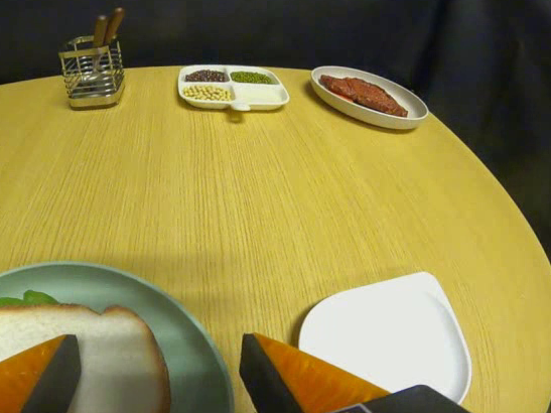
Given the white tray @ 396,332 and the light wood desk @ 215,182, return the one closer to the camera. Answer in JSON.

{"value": "white tray"}

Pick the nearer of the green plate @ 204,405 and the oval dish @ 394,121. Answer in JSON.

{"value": "green plate"}

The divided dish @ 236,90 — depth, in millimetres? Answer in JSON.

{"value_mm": 454}

